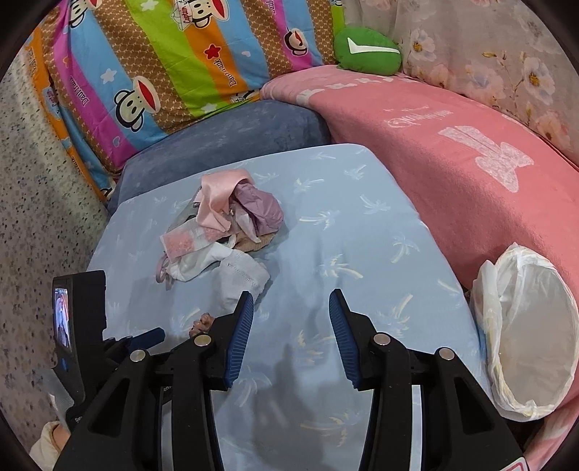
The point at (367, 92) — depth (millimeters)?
About 571 mm
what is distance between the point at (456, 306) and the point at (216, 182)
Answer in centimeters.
About 31.2 cm
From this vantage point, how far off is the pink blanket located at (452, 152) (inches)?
About 12.4 in
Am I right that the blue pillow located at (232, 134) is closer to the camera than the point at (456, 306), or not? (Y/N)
N
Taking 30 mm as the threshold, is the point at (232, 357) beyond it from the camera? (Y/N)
Y
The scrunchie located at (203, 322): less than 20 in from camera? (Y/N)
Y
